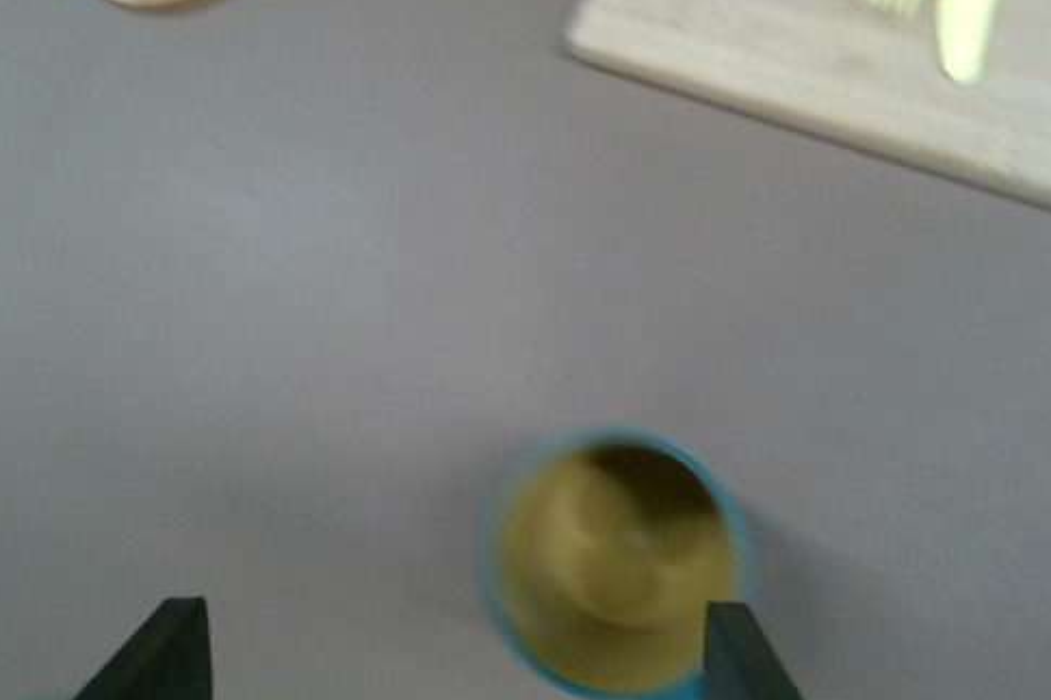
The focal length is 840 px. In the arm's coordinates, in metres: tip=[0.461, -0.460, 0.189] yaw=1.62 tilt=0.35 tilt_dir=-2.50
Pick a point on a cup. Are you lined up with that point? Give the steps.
Cup: pixel (612, 538)
Where the gripper would land: (582, 571)
Offset right in the image ≈ 0.013 m
Offset up in the image ≈ 0.013 m
Image right, in the arm's axes = (cos(yaw), sin(yaw)) = (cos(1.62), sin(1.62)) = (-0.049, 0.999)
Image up, in the arm's axes = (-sin(yaw), cos(yaw)) = (-0.999, -0.049)
Move = offset right * image right + offset up * image up = 0.013 * (-0.049, 0.999) + 0.013 * (-0.999, -0.049) = (-0.014, 0.012) m
Goal = tip + move = (0.461, -0.460) + (-0.014, 0.012) = (0.447, -0.448) m
Distance to move = sqrt((-0.014)^2 + 0.012^2) = 0.018 m
Lined up (within 0.02 m)? 0.018 < 0.02, so yes
